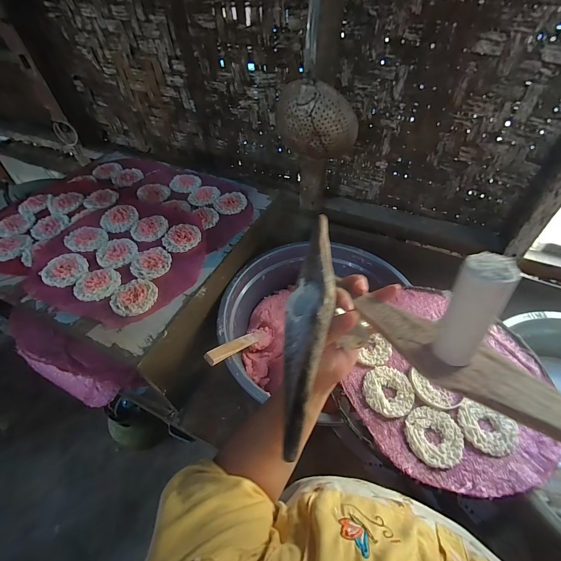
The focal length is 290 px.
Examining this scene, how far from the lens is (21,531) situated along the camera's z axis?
1033 millimetres

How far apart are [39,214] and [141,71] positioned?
536mm

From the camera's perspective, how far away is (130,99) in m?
0.976

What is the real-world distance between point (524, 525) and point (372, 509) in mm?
462

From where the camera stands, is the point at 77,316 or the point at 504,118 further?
the point at 504,118

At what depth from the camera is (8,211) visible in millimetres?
713

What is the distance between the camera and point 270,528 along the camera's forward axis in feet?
0.866

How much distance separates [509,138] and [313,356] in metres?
0.716

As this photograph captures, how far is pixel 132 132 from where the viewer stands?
108.5 cm

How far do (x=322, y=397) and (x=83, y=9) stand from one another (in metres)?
1.179

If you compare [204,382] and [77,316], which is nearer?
[77,316]

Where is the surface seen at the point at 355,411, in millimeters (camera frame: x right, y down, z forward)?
(116, 204, 452)

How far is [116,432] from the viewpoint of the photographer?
3.660 feet

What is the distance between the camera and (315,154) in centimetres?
66.9

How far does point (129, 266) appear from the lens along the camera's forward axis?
581mm

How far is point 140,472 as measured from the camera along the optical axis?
44.10 inches

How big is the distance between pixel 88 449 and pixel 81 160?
1.198 metres

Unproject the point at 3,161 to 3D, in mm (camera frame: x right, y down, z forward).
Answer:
(-1311, -566, 1377)

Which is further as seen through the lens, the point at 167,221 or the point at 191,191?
the point at 191,191

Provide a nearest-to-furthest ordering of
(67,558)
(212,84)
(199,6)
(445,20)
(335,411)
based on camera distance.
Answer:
(335,411) < (445,20) < (199,6) < (212,84) < (67,558)

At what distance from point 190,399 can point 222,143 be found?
77.5cm

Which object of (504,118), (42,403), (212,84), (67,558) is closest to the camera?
(504,118)

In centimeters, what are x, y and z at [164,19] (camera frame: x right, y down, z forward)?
(-29.6, -66.7, 74.3)
